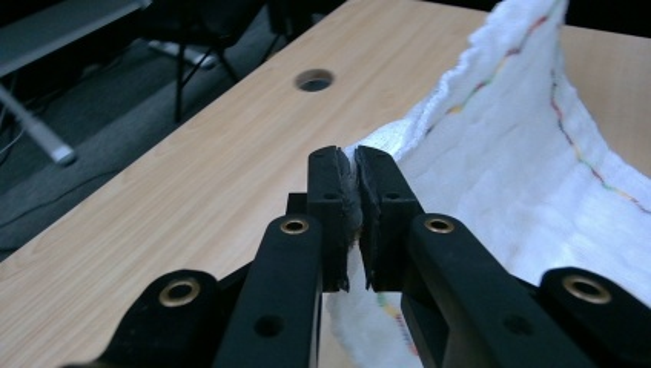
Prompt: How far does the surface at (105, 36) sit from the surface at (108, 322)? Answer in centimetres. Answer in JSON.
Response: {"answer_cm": 213.2}

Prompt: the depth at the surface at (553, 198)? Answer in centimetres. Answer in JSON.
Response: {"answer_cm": 25.1}

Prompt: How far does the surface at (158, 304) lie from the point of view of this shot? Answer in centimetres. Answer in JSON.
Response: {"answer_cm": 5.7}

